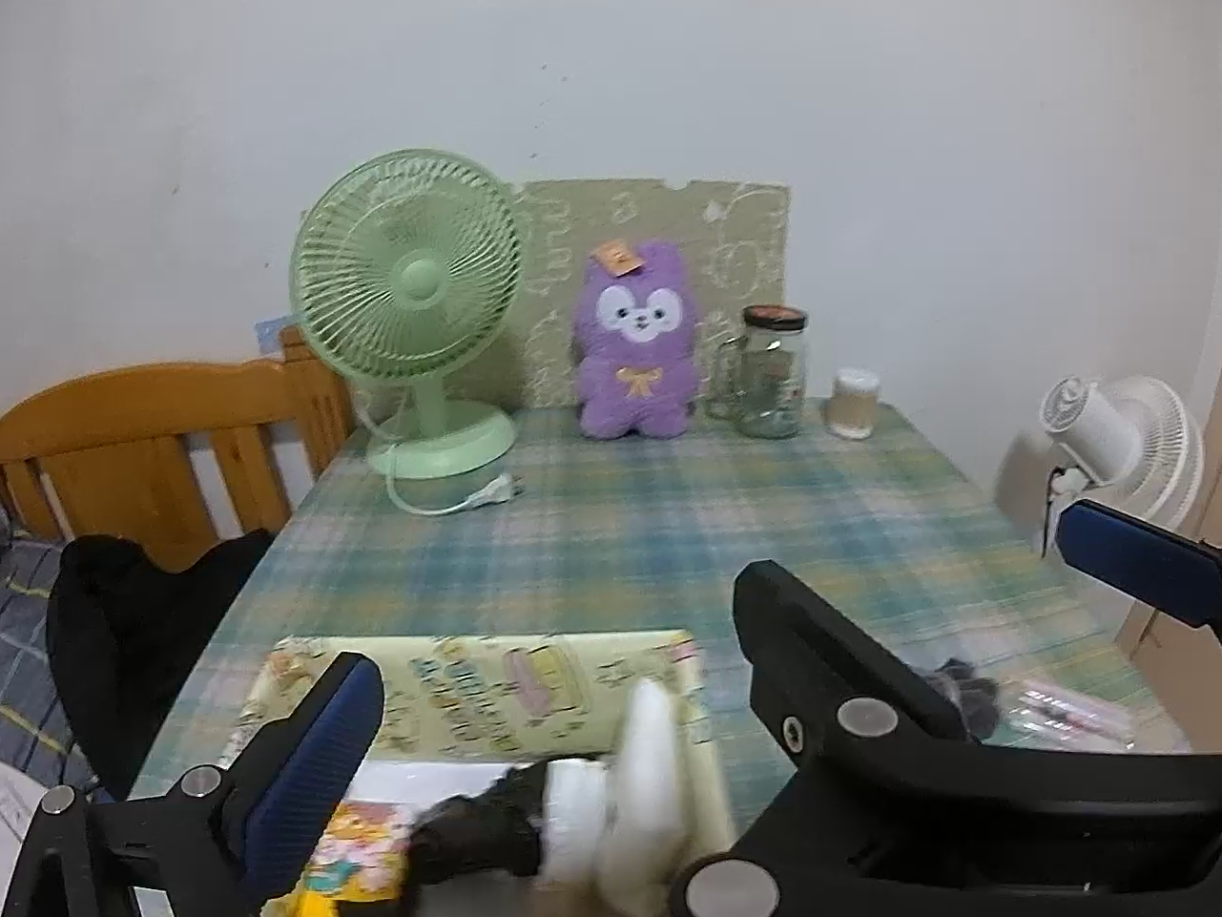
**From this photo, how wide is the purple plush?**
5.0 inches or so.

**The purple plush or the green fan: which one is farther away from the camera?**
I'd go with the purple plush.

